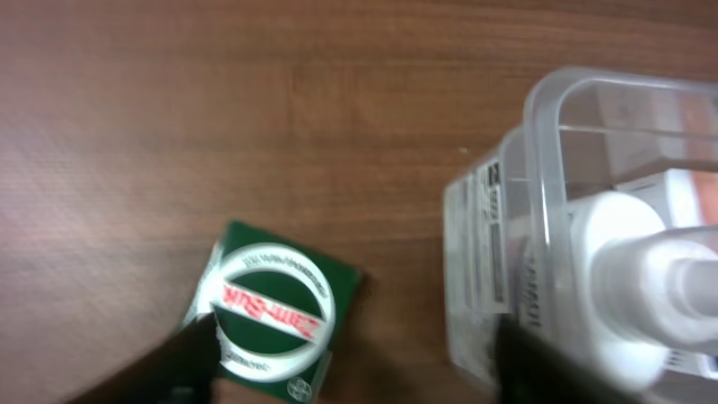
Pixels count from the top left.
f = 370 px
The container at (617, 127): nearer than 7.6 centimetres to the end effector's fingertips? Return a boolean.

False

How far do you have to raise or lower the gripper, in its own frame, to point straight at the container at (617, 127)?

Up by 3.5 centimetres

